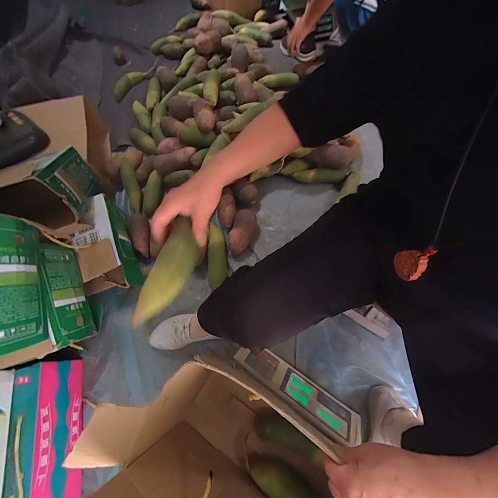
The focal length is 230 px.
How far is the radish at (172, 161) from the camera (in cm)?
83.8
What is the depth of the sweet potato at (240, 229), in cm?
76.5
